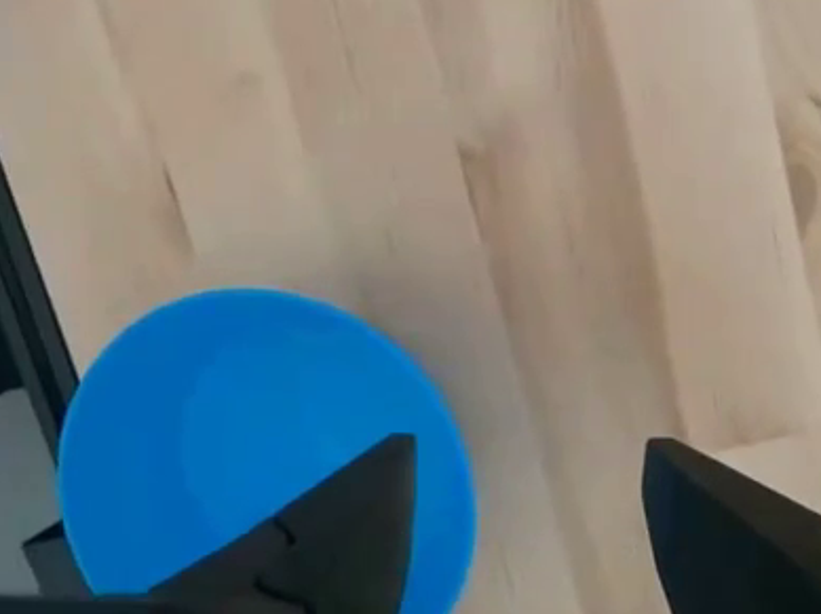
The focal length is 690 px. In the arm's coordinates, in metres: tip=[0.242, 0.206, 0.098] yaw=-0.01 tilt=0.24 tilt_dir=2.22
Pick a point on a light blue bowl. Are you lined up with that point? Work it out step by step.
Light blue bowl: at (243, 456)
Going straight down, the gripper lands at: (565, 341)
Offset right in the picture ~ -0.110 m
Offset up in the picture ~ -0.044 m
Picture right, in the arm's axes = (cos(yaw), sin(yaw)) = (cos(-0.01), sin(-0.01)) = (1.000, -0.010)
Picture up, in the arm's axes = (-sin(yaw), cos(yaw)) = (0.010, 1.000)
Move = offset right * picture right + offset up * picture up = -0.110 * (1.000, -0.010) + (-0.044) * (0.010, 1.000) = (-0.110, -0.043) m
New position = tip + move = (0.242, 0.206) + (-0.110, -0.043) = (0.132, 0.163) m
Length of the move = sqrt((-0.110)**2 + (-0.043)**2) = 0.118 m
Lined up (within 0.02 m)? 0.118 >= 0.02, so no
